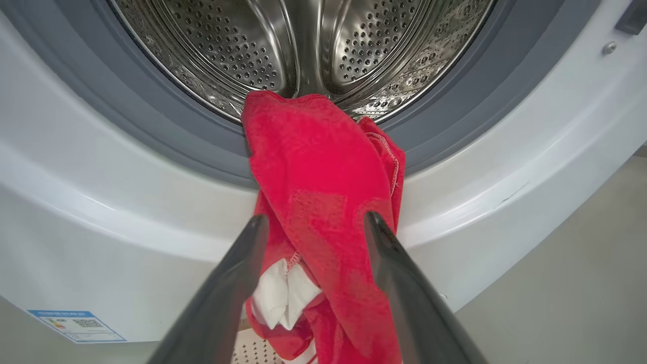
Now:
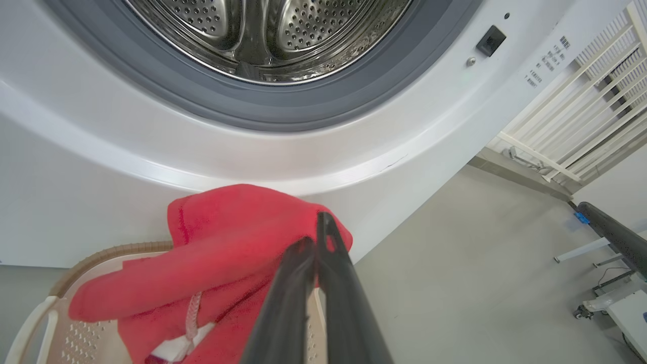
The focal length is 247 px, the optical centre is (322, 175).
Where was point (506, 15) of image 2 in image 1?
out of view
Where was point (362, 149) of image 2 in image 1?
[465, 187]
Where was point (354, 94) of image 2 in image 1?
[448, 129]
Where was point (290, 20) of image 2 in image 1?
[342, 53]
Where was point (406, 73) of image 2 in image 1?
[518, 87]
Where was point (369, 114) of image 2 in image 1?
[470, 146]
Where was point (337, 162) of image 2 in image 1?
[434, 206]
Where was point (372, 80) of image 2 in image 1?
[470, 107]
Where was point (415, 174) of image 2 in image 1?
[543, 201]
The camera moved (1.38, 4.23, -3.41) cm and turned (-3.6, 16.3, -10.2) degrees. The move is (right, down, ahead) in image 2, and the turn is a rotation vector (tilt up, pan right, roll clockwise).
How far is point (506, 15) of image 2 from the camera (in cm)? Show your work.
In image 1: out of view, so can't triangulate
Depth ≈ 19.8 cm
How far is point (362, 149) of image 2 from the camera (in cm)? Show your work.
In image 1: (465, 187)
Lens distortion: small
Corrected for the turn = (465, 187) rotated by (3.6, -16.3, 10.2) degrees = (380, 188)
Disparity in y = 188 − 149 = 39 px
Pixels from centre = 188 − 175 = 13 px
Depth = (focal length × move down − pixels from centre × move ahead) ÷ disparity = (247 × 4.23 − 13 × (-3.41)) ÷ 39 = (1044.81 − (-44.33)) ÷ 39 = 1089.14 ÷ 39 = 27.9 cm
